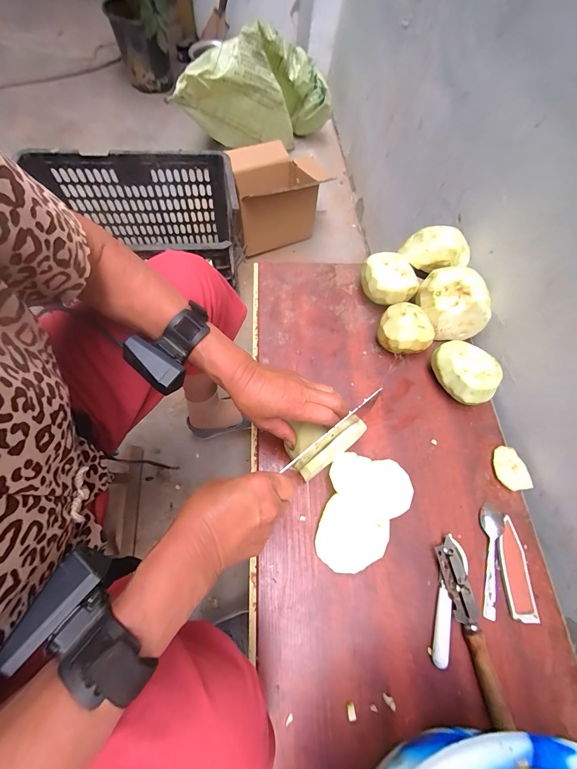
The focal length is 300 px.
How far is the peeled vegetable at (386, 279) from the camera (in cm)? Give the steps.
Edges: (360, 281), (419, 281)
Physical size across the line of sight ≈ 10.9 cm
Size in pixels = 419 - 360 = 59 px
Distance from the camera = focal length · physical size / size in pixels = 300 · 10.9 / 59 = 55.4 cm
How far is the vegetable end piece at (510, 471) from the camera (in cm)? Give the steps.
Edges: (501, 445), (521, 491)
Physical size across the line of sight ≈ 7.4 cm
Size in pixels = √((521 - 501)² + (491 - 445)²) = 50 px
Distance from the camera = focal length · physical size / size in pixels = 300 · 7.4 / 50 = 44.4 cm
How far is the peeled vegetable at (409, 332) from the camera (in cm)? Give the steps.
Edges: (376, 334), (434, 333)
Physical size across the line of sight ≈ 9.9 cm
Size in pixels = √((434 - 376)² + (334 - 333)²) = 58 px
Distance from the camera = focal length · physical size / size in pixels = 300 · 9.9 / 58 = 51.2 cm
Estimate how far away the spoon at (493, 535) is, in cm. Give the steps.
Edges: (490, 507), (490, 620)
Physical size across the line of sight ≈ 15.3 cm
Size in pixels = 620 - 507 = 113 px
Distance from the camera = focal length · physical size / size in pixels = 300 · 15.3 / 113 = 40.6 cm
